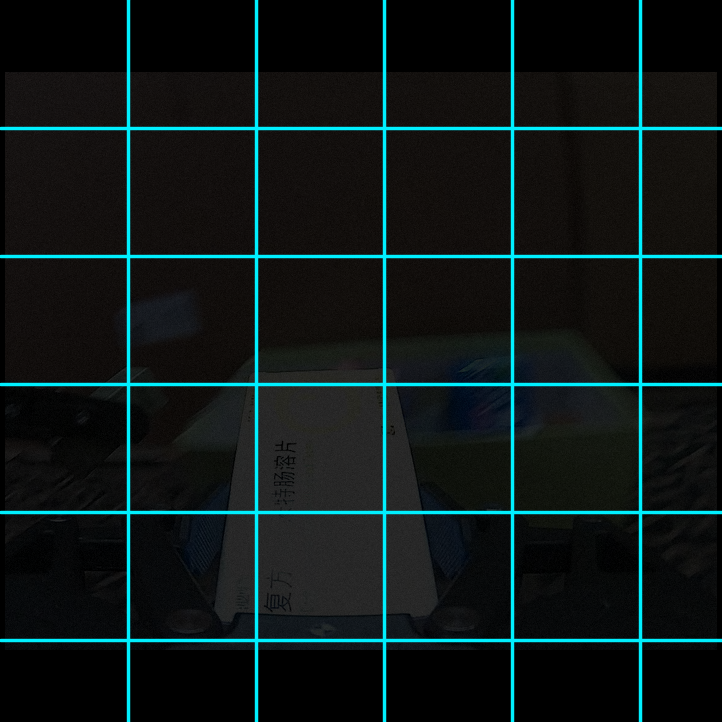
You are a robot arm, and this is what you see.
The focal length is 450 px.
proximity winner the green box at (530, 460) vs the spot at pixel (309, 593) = the spot at pixel (309, 593)
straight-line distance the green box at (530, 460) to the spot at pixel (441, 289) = 21 cm
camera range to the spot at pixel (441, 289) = 41 cm
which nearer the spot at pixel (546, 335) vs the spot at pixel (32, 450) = the spot at pixel (546, 335)
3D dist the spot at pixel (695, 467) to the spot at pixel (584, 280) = 20 cm
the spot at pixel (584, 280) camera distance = 40 cm
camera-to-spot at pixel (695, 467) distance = 29 cm
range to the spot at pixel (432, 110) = 35 cm
